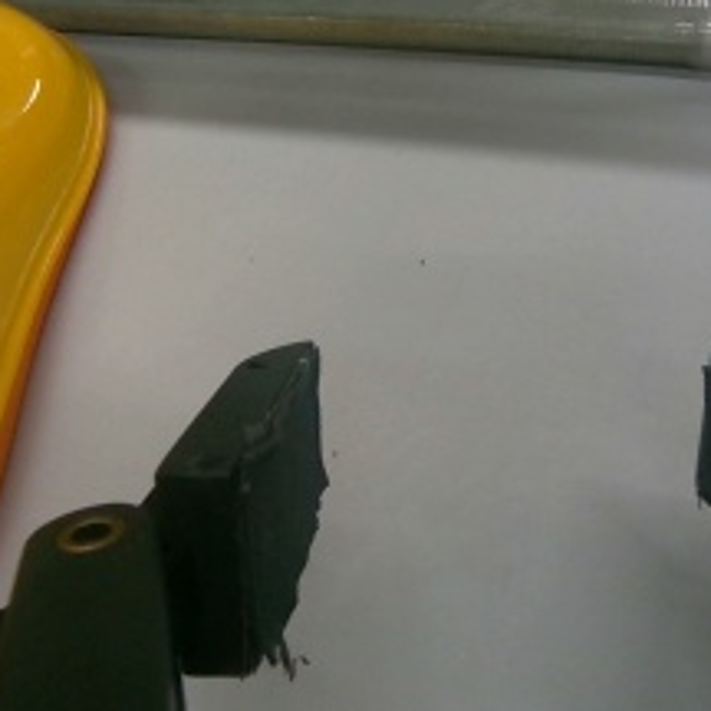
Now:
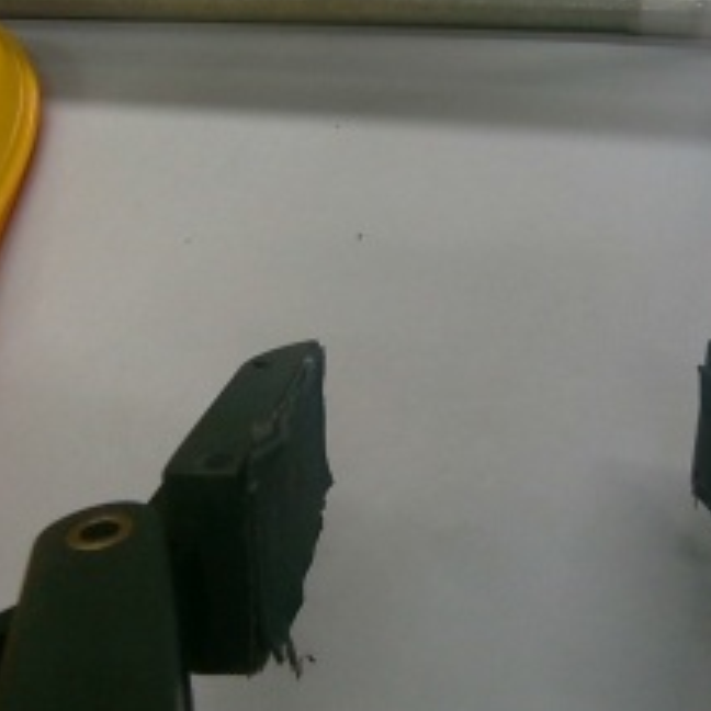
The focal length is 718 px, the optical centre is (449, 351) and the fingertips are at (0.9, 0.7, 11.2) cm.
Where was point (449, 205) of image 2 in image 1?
[505, 233]
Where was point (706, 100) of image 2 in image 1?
out of view
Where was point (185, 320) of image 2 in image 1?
[248, 339]
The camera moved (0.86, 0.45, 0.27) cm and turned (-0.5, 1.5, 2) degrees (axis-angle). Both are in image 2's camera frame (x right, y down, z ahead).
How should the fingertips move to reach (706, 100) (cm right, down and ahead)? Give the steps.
In image 1: out of view, so can't triangulate
Depth by eye ≈ 17.4 cm
Right of the camera = (x − centre x) × depth / focal length = (706 − 449) × 17.4 / 718 = 6.2 cm
Down from the camera = (y − centre y) × depth / focal length = (100 − 351) × 17.4 / 718 = -6.1 cm
Offset = (right, down, depth) − fingertips = (6.2, -6.1, 17.4) − (0.9, 0.7, 11.2) = (5.3, -6.8, 6.2) cm
If I closed now, would that point be between the fingertips? no
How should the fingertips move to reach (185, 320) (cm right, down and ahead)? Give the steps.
In image 1: (248, 339)
Lens distortion: small
Corrected for the turn = (248, 339) rotated by (0.5, -1.5, -2) degrees = (227, 340)
Disparity in x = 227 − 185 = 42 px
Pixels from centre = 227 − 449 = -222 px
Depth = (focal length × move right − pixels from centre × move ahead) / disparity = (718 × 0.86 − (-222) × 0.27) / 42 = (617.48 − (-59.94)) / 42 = 677.42 / 42 = 16.1 cm
Right of the camera = (x − centre x) × depth / focal length = (185 − 449) × 16.1 / 718 = -5.9 cm
Down from the camera = (y − centre y) × depth / focal length = (320 − 351) × 16.1 / 718 = -0.7 cm
Offset = (right, down, depth) − fingertips = (-5.9, -0.7, 16.1) − (0.9, 0.7, 11.2) = (-6.8, -1.4, 4.9) cm
If I closed now, would that point be between the fingertips? no
